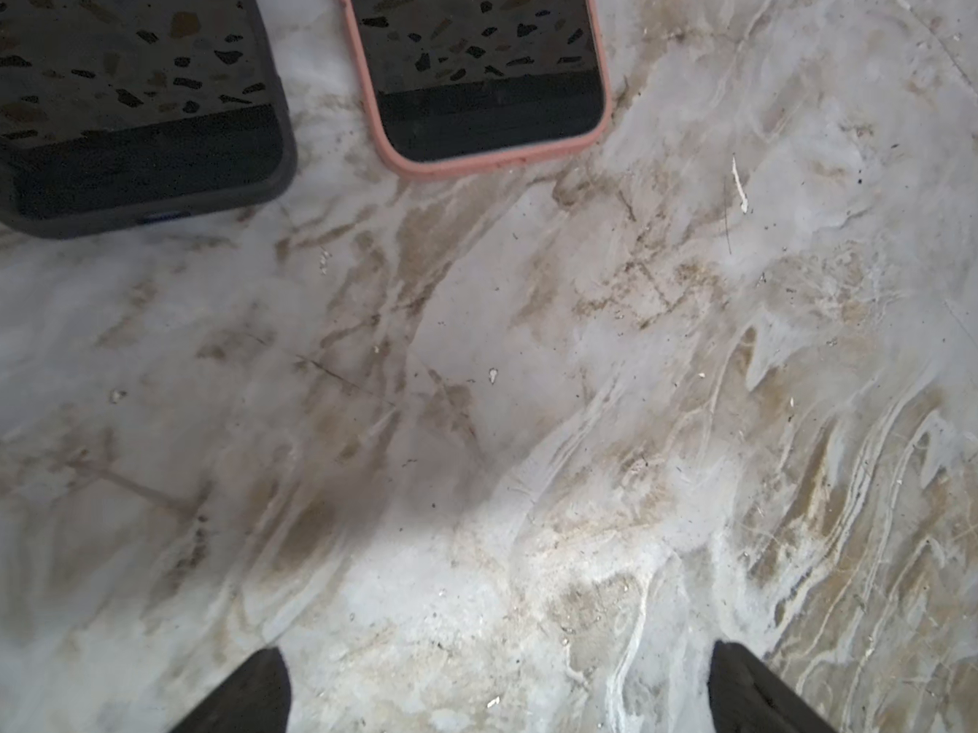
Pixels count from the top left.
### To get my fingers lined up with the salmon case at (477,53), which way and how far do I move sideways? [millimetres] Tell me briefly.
5 millimetres left, roughly.

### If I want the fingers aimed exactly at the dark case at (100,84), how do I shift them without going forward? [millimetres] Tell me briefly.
98 millimetres left and 98 millimetres up, roughly.

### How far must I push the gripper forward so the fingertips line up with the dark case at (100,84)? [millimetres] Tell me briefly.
About 82 millimetres along the axis.

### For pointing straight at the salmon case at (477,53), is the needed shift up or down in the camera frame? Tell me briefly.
Up, in its own frame.

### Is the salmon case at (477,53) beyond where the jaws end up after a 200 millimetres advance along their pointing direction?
No.

